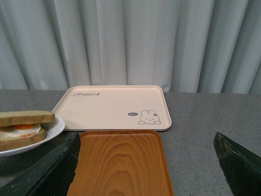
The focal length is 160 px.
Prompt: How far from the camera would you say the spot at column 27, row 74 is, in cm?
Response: About 67.0 cm.

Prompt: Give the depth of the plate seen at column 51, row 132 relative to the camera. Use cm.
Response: It's about 41.4 cm away.

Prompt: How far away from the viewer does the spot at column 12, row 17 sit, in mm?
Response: Roughly 546 mm.

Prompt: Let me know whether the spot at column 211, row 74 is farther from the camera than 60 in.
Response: No

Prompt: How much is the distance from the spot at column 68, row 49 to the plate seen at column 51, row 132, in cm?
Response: roughly 30.4 cm

